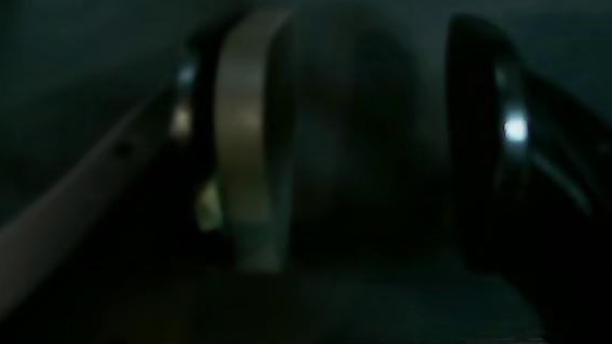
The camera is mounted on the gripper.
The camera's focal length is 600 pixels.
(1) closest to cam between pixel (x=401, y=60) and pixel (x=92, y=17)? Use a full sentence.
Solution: Pixel (x=401, y=60) and pixel (x=92, y=17) differ in depth, and the closer of them is pixel (x=401, y=60).
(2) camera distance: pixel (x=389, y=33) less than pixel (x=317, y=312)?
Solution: yes
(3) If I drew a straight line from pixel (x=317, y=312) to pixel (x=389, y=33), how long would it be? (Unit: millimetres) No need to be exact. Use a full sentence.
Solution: A string stretched from pixel (x=317, y=312) to pixel (x=389, y=33) would measure 109 millimeters.
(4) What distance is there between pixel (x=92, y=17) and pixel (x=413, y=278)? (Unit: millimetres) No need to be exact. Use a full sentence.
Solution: Taking depth into account, pixel (x=92, y=17) and pixel (x=413, y=278) are 139 millimeters apart.
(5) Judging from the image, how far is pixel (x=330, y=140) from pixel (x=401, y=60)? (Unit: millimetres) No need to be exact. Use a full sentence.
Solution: Pixel (x=330, y=140) and pixel (x=401, y=60) are 37 millimeters apart.
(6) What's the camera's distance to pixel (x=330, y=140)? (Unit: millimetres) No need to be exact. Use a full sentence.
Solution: In this image, the depth of pixel (x=330, y=140) is roughly 193 millimeters.
